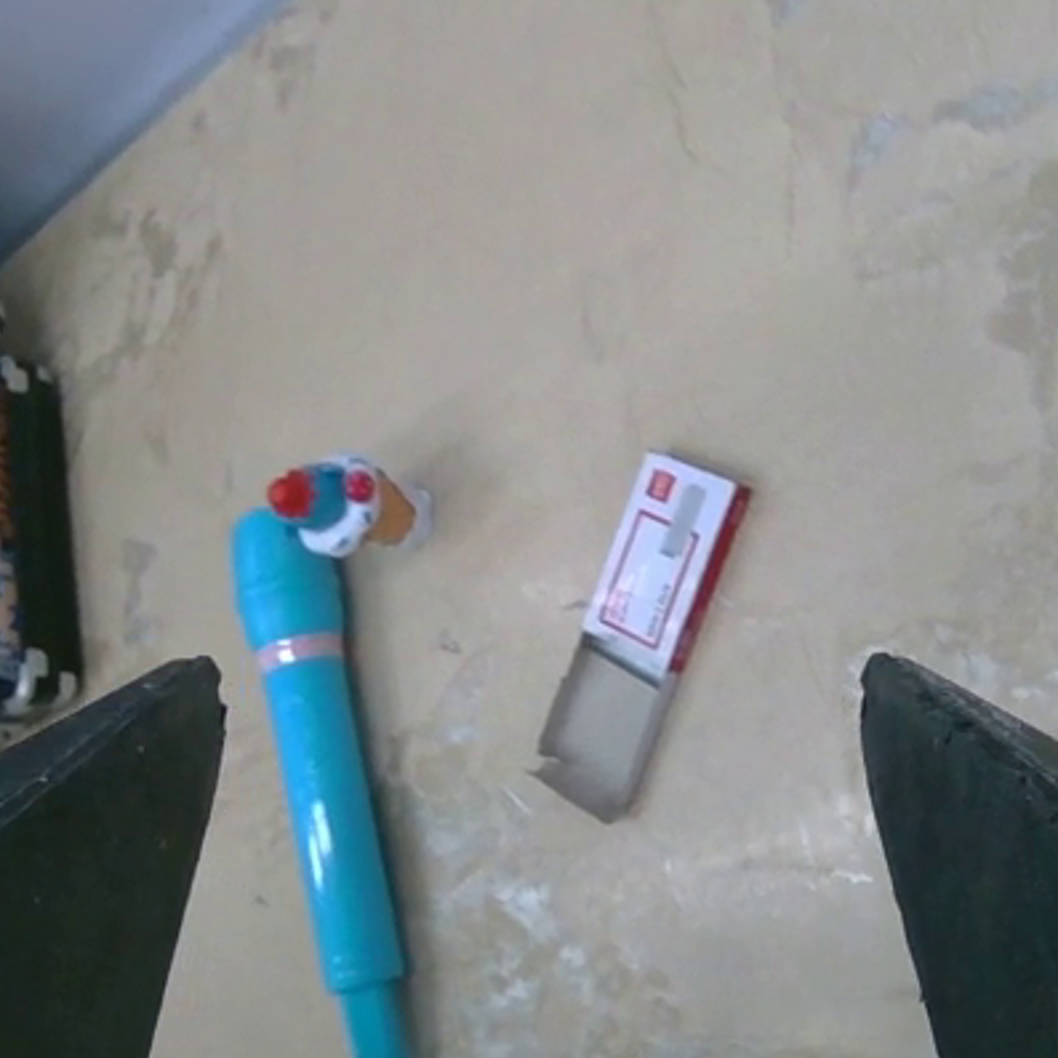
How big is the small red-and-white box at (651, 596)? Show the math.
Physical span ≈ 12.8 cm
Edges: (573, 800), (700, 469)
Span in pixels = √((700 - 573)² + (800 - 469)²) = 355 px
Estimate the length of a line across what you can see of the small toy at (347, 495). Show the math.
Physical span ≈ 3.5 cm
Edges: (341, 457), (357, 546)
Span in pixels = √((357 - 341)² + (546 - 457)²) = 90 px
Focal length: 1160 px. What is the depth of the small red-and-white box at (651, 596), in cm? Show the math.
Depth = focal length · physical span / span in pixels = 1160 · 12.8 / 355 = 41.8 cm
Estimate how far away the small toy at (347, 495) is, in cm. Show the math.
Depth = focal length · physical span / span in pixels = 1160 · 3.5 / 90 = 45.1 cm
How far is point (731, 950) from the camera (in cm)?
37.9
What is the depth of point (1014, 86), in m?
0.356
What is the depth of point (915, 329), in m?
0.366
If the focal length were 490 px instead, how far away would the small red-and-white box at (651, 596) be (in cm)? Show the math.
Depth = focal length · physical span / span in pixels = 490 · 12.8 / 355 = 17.7 cm
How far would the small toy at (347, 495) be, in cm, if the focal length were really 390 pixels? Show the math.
Depth = focal length · physical span / span in pixels = 390 · 3.5 / 90 = 15.2 cm
